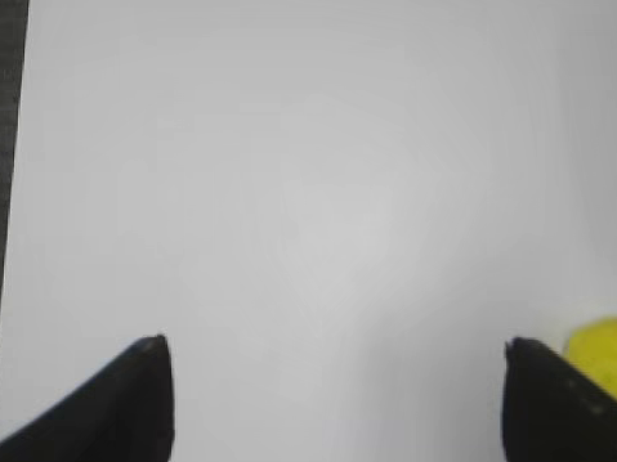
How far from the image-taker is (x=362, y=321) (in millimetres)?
426

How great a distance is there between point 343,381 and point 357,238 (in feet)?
0.316

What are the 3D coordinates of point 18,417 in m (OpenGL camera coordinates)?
(-0.202, -0.130, -0.454)

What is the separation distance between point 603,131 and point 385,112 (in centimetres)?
14.6

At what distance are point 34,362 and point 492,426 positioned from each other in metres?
0.317

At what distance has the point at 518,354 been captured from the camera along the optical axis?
0.110 metres

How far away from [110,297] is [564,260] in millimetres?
313

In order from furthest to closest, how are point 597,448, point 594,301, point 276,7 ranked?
point 276,7
point 594,301
point 597,448

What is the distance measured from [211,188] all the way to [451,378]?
0.212 m

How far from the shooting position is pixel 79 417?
9.0 cm

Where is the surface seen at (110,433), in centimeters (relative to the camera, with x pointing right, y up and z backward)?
(-2.8, -2.9, -9.2)

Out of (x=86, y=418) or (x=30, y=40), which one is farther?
(x=30, y=40)

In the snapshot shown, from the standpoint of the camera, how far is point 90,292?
0.461 meters

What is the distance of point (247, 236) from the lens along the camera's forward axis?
1.475 feet

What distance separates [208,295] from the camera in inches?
17.58

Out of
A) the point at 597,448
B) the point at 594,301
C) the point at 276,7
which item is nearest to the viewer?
the point at 597,448

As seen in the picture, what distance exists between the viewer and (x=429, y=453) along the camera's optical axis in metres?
0.404

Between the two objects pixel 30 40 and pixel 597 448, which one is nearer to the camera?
pixel 597 448

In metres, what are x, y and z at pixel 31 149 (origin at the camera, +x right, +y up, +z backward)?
(-0.211, 0.062, -0.490)

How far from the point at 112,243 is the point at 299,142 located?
155mm

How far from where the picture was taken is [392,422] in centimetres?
41.1

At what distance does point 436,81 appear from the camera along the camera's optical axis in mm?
448

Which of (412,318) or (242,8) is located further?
(242,8)
